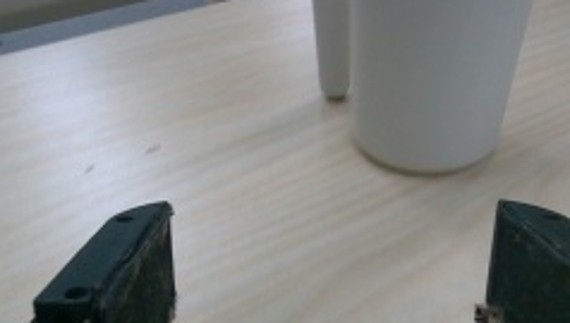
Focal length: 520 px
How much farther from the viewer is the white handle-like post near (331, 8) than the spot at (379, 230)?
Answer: I'd say 0.059 meters.
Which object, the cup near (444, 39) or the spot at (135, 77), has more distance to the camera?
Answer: My answer is the spot at (135, 77).
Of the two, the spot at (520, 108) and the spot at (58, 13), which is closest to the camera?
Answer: The spot at (520, 108) is closer.
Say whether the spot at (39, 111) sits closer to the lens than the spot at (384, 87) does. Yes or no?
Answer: no
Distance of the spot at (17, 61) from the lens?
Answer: That's 0.389 meters.
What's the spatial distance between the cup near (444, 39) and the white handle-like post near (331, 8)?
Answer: The distance is about 0.085 meters.
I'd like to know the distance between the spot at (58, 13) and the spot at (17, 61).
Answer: Roughly 1.223 meters.
